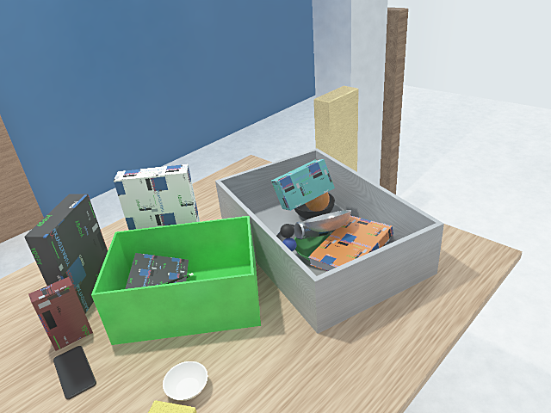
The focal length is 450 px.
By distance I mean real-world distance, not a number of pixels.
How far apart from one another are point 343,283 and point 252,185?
0.588 m

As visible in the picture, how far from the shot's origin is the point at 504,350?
204.8 centimetres

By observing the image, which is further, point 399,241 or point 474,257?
point 474,257

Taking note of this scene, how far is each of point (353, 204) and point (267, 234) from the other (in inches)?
16.71

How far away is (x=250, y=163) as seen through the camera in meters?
1.955

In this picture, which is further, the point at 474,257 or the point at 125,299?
the point at 474,257

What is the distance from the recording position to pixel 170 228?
1.266 m

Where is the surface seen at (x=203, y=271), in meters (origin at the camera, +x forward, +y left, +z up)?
(1.344, 0.216, -0.195)

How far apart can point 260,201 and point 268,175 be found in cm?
9.9

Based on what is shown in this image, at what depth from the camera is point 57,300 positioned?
107.6 centimetres

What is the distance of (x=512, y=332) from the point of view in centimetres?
213.2

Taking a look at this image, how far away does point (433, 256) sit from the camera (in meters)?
1.208

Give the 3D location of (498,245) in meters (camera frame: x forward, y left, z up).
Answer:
(1.336, -0.664, -0.117)

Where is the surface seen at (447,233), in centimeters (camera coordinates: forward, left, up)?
(140.7, -54.0, -8.5)

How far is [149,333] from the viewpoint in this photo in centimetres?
112.1

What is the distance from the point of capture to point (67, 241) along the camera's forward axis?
1153 millimetres

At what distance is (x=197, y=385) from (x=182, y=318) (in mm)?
171

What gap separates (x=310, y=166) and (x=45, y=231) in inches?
29.17

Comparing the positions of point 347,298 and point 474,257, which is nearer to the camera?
point 347,298

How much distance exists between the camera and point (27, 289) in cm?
134.5

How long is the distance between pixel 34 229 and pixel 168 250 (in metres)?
0.353
